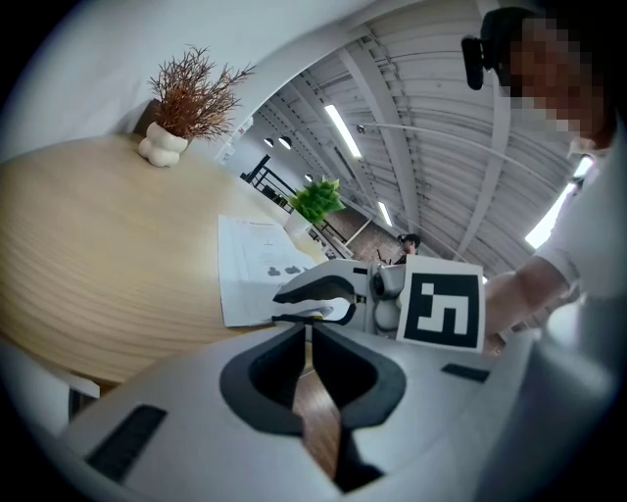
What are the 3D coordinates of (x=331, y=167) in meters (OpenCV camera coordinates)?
(0.648, -2.890, 4.724)

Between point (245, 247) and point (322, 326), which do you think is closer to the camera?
point (322, 326)

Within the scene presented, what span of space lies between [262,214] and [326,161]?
5.036 meters

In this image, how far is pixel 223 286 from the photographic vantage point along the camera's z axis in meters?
0.172

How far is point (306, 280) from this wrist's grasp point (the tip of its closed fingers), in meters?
0.063

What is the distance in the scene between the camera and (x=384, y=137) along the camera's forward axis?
6.283 feet

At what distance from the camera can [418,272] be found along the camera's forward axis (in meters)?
0.107

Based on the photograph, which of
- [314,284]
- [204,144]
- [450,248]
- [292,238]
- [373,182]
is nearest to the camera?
[314,284]

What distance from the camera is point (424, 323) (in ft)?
0.283

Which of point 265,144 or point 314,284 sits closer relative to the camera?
point 314,284

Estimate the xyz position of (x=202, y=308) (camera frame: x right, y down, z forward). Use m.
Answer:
(-0.116, 0.061, 0.129)

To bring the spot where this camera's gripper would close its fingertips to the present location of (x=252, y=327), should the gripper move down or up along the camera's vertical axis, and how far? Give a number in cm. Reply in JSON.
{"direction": "down", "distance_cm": 3.9}

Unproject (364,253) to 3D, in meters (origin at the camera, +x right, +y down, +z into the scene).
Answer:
(1.546, 0.087, 4.272)

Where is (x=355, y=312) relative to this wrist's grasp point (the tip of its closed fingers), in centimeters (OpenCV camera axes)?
(3.3, 0.7, 2.5)

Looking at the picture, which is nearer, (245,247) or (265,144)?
(245,247)

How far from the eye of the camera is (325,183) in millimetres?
547

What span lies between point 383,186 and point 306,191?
155.85 inches

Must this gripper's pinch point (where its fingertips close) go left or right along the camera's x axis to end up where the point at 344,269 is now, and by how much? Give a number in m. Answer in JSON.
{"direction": "right", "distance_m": 0.027}

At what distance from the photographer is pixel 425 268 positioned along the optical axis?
0.345ft

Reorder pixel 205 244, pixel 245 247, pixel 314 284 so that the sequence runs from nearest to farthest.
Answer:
pixel 314 284, pixel 205 244, pixel 245 247

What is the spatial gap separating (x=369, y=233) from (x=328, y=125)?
10.358ft

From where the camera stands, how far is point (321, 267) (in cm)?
17.2

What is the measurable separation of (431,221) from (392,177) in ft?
4.891

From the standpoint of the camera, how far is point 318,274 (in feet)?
0.552

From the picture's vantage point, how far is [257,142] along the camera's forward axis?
437.4 cm

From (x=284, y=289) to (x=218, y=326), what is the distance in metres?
0.083

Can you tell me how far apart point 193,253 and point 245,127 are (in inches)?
87.40
